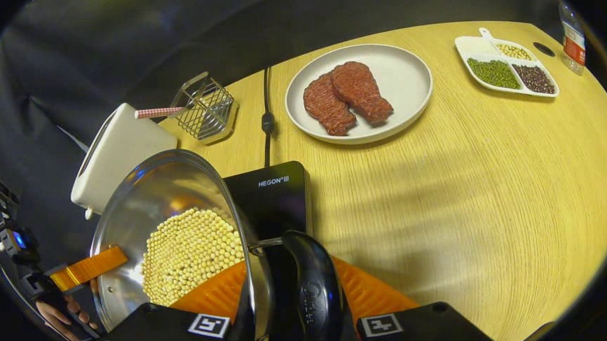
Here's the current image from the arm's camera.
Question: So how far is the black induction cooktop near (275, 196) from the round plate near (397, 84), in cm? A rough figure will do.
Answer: Around 24 centimeters, point to point.

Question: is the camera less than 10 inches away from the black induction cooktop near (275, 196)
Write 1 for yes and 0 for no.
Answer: 1

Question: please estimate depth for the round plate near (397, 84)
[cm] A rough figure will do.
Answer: Roughly 27 centimeters.

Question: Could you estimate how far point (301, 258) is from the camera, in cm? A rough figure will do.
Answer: Close to 10 centimeters.

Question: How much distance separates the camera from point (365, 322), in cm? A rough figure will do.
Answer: Estimated at 6 centimeters.

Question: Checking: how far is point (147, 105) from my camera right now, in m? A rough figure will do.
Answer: It's 0.50 meters away.

